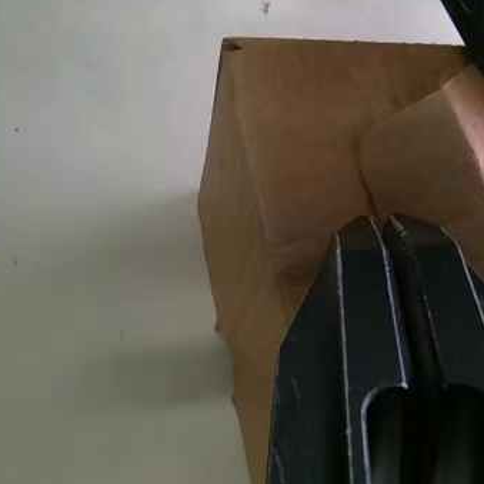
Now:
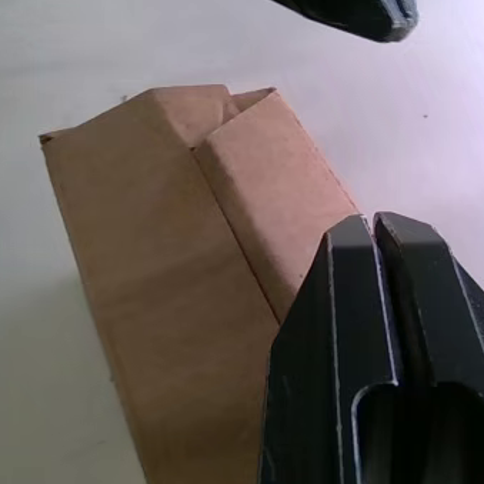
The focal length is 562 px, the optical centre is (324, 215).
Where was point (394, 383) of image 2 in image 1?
on the gripper
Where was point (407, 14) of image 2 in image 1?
moved
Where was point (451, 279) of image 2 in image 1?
on the gripper
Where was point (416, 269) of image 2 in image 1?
on the gripper
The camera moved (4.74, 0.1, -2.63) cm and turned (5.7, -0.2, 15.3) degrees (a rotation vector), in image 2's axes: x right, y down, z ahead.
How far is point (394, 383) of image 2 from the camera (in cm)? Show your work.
In image 1: it moves with the camera, so can't triangulate
Depth ~ 6.0 cm
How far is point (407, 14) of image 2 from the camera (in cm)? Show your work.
In image 1: it moved, so can't triangulate
Depth ~ 10.5 cm
